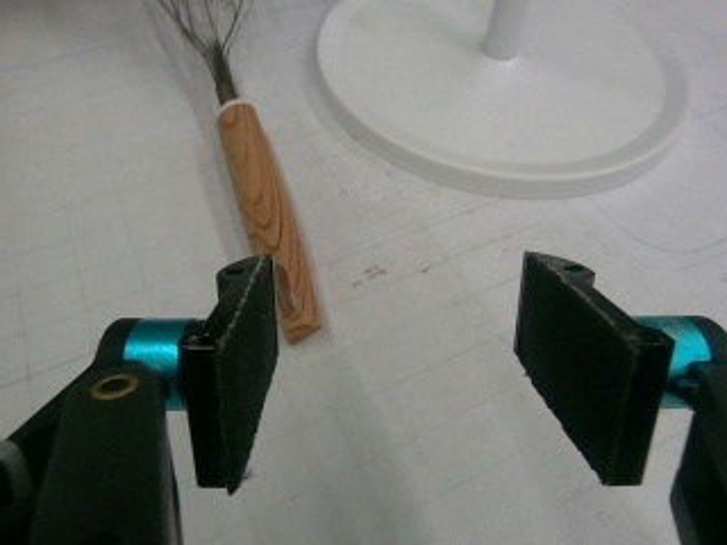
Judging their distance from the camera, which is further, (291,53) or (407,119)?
(291,53)

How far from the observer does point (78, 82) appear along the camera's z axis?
26.8 centimetres

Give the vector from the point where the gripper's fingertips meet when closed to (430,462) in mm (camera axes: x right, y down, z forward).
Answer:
(17, 56, 50)

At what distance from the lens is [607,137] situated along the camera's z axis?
245mm

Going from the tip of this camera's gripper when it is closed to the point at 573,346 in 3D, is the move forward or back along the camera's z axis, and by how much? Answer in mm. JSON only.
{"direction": "back", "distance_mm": 27}

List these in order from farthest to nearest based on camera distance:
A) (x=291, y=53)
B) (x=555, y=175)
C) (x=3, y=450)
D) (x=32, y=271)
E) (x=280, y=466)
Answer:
(x=291, y=53)
(x=555, y=175)
(x=32, y=271)
(x=280, y=466)
(x=3, y=450)

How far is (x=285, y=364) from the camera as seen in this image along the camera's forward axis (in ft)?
0.590

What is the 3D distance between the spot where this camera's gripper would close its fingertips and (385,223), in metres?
0.111

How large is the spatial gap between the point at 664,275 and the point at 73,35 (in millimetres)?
347

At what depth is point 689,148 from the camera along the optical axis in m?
0.258

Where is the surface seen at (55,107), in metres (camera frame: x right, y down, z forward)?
(-0.164, -0.088, 0.255)

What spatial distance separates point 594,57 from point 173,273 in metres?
0.256

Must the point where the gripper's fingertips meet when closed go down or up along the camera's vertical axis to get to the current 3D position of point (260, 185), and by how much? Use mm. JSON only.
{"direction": "up", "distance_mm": 43}

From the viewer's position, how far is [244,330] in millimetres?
81

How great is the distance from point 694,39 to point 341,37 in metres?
0.225

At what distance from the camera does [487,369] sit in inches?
7.20

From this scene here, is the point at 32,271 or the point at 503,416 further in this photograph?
the point at 32,271

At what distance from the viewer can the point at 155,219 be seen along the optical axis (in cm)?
21.5

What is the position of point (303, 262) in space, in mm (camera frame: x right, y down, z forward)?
(-23, -4, 189)

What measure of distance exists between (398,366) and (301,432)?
0.042m

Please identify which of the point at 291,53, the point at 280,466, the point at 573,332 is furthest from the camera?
the point at 291,53

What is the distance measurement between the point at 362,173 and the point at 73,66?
0.603 feet

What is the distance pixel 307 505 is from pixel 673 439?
0.413ft

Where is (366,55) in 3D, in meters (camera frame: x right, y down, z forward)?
(0.002, -0.121, 0.276)

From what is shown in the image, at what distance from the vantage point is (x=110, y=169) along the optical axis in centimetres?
23.1

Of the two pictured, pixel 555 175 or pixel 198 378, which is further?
pixel 555 175

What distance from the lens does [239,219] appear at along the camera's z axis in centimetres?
21.8
